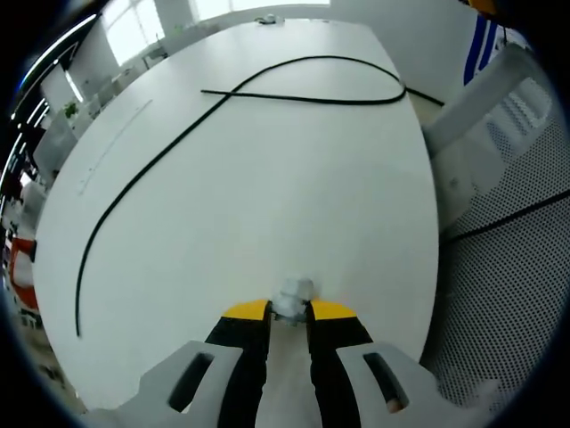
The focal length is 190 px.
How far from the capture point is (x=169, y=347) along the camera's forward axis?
0.11 metres

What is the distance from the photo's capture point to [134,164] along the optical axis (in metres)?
0.20

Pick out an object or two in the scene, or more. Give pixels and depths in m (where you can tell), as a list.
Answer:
- cable (312, 97)
- small pale gland (292, 298): 0.101 m

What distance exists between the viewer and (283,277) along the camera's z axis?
13.1 centimetres

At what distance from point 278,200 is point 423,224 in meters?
0.13

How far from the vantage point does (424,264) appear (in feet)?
0.41

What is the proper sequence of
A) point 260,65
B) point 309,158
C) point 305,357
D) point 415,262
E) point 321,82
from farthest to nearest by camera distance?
point 260,65 > point 321,82 > point 309,158 > point 415,262 > point 305,357

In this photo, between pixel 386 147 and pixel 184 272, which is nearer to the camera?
pixel 184 272

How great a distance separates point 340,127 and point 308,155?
0.06 metres

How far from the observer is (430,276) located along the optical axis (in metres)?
0.12

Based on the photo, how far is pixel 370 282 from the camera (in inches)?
4.89

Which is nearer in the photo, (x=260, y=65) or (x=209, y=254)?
(x=209, y=254)

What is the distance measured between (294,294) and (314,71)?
355mm

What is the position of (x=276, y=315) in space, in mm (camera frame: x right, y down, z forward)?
(-7, 59, 100)

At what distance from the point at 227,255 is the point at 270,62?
1.294 feet

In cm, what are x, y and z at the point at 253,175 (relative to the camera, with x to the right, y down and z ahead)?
(-3.2, -3.8, 17.1)

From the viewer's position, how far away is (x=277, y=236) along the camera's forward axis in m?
0.14

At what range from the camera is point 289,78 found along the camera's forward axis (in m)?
0.26
